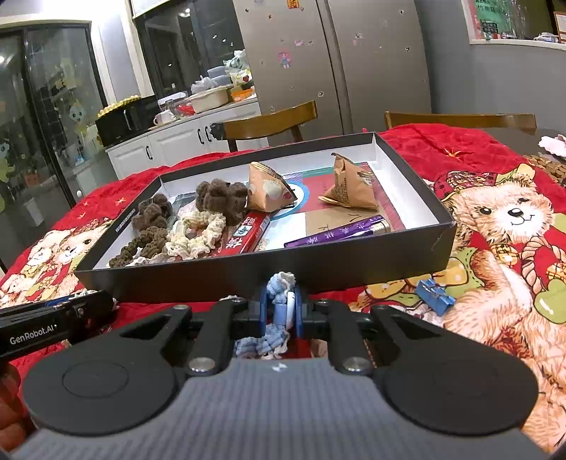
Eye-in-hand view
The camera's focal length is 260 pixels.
Looking at this photo, what's the depth of the spot at <329, 150>? (in meters) Digits only.
=> 0.332
The spot at <215, 276> is how far from the camera? (in meters) Digits only.
=> 0.172
Relative to the camera, is the spot at <499, 214> farther off than the spot at <356, 110>?
=> No
How far into the scene is the spot at <389, 256>, counting from the camera? (in meters) Digits only.
=> 0.153
Tell me how far into the scene the spot at <136, 367> sits, measured from the camera. (in meters) Digits only.
=> 0.049
What is the depth value of the spot at <150, 237>? (in meters) Digits only.
=> 0.258
how far apart the spot at <136, 367> and the spot at <389, 256>
(in meters) Digits only.
=> 0.146
Using depth, how far is the spot at <356, 110> from the spot at <215, 276>? (in meters) Digits only.
=> 1.285
